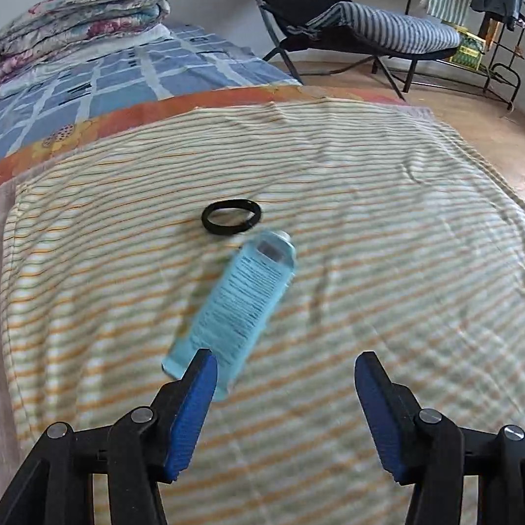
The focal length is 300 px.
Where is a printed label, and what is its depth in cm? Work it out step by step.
Pixel: (239, 304)
Endpoints: (212, 293), (258, 322)
Span in the image = √((258 - 212)² + (322 - 293)²) = 54 px
Actual span ≈ 3.0 cm
Depth = focal length · actual span / span in the image = 300 · 3.0 / 54 = 16.7 cm
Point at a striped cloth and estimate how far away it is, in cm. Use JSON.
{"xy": [332, 177], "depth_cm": 25.3}
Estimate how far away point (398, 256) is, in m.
0.21
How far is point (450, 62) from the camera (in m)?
1.33
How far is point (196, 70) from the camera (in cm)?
49.1
